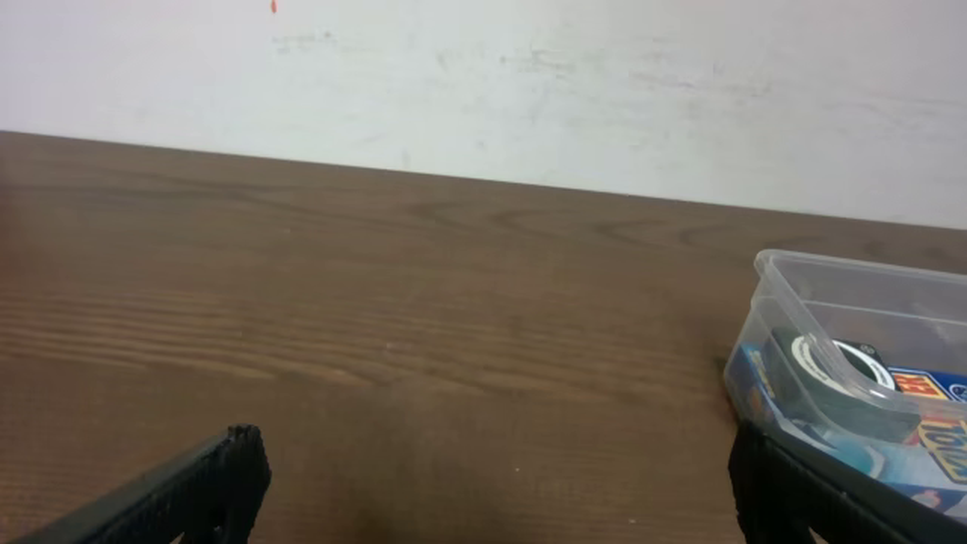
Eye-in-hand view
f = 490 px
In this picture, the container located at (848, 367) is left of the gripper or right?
Right, as far as I can tell.

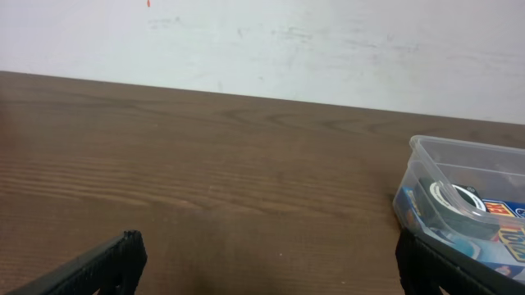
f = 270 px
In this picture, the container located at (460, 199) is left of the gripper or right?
Right, as far as I can tell.

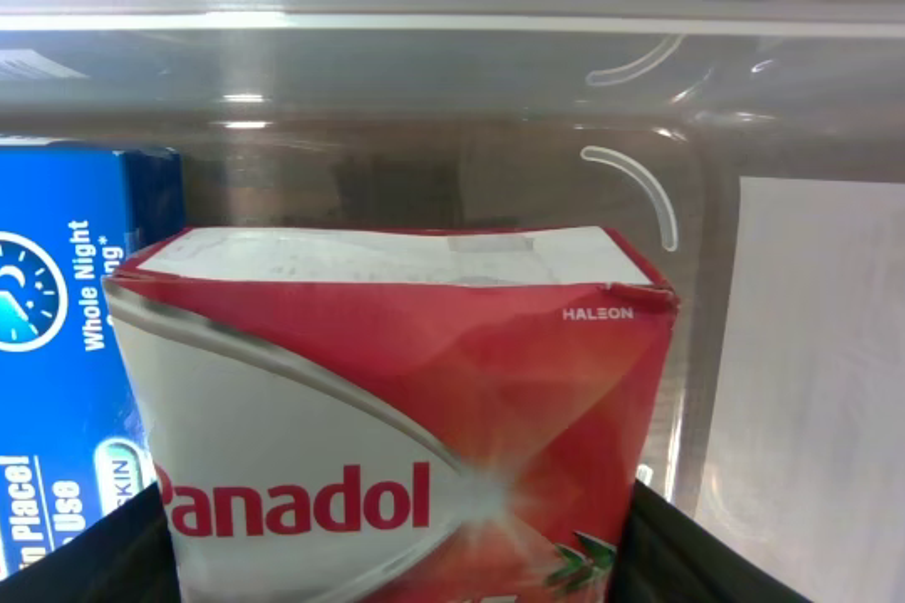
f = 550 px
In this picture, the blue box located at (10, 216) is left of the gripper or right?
Left, as far as I can tell.

